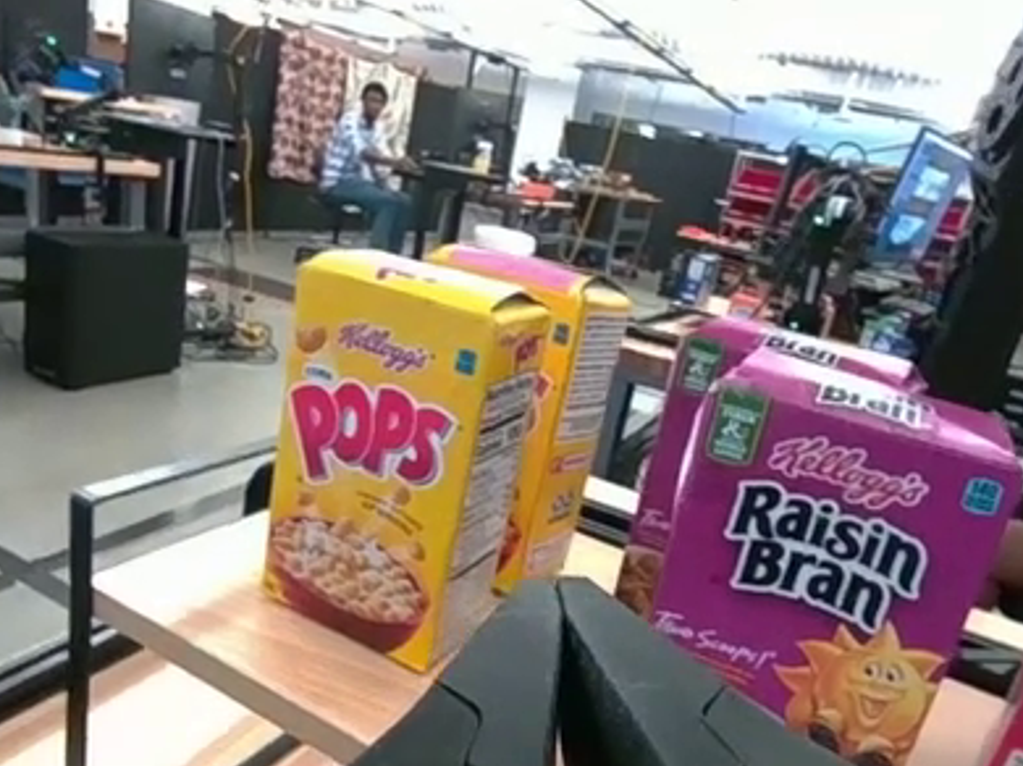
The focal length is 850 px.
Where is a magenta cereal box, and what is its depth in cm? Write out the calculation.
Location: (851, 491)
Endpoints: (680, 497), (969, 609)
Size in the image = √((969 − 680)² + (609 − 497)²) = 310 px
Physical size ≈ 7.5 cm
Distance from the camera = focal length × physical size / size in the image = 850 × 7.5 / 310 = 20.6 cm
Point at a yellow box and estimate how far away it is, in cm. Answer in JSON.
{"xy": [418, 334], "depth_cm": 26.2}
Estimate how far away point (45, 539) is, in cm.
231.3
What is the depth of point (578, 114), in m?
4.723
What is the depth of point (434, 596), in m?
0.281
